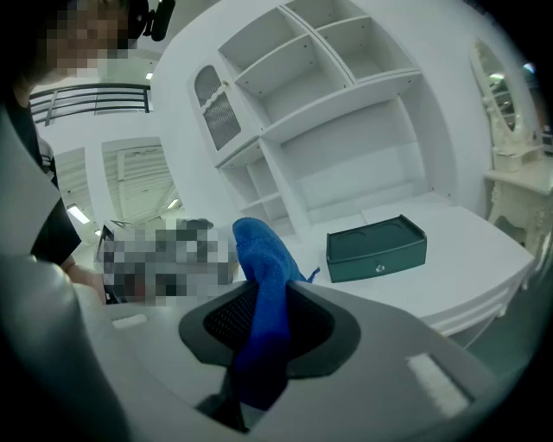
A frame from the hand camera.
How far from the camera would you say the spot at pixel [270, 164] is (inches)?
Roughly 20.6 inches.
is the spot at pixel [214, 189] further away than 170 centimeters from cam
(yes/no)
No
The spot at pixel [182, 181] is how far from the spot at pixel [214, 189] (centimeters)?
I get 56.8 centimeters.
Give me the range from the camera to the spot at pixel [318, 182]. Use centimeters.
I'd estimate 71.1 centimeters.
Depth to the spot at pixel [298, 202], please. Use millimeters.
Roughly 673 millimeters.
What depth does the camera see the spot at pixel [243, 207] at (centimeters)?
That's 67.2 centimeters.
